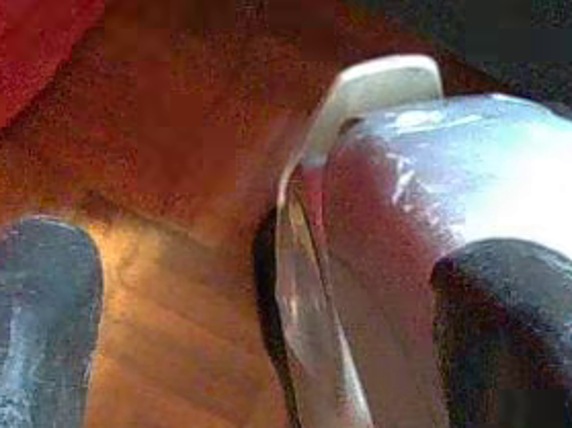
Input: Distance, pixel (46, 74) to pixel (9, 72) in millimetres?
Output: 50 mm
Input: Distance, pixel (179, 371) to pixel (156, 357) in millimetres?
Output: 19 mm
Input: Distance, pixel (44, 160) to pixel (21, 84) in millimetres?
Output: 67 mm
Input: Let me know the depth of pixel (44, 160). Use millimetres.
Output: 589 mm
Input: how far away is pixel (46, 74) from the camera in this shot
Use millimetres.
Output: 566 mm
